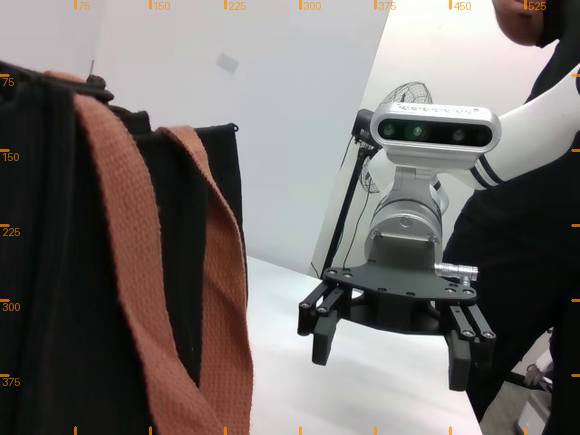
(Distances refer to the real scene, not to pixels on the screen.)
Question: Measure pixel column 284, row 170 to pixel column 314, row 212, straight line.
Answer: 0.074 meters

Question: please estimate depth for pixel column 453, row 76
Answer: 1.814 meters

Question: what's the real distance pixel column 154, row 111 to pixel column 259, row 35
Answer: 0.184 meters

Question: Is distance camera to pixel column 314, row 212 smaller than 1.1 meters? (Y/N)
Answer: Y

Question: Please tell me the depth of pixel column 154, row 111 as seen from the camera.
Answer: 0.792 meters

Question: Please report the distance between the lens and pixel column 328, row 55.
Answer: 0.759 meters

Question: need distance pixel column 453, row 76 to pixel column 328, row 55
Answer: 1.190 meters

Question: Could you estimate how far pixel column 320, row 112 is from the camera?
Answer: 0.775 meters

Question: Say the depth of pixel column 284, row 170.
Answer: 0.795 meters

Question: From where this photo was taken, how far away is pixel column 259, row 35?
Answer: 0.760 meters

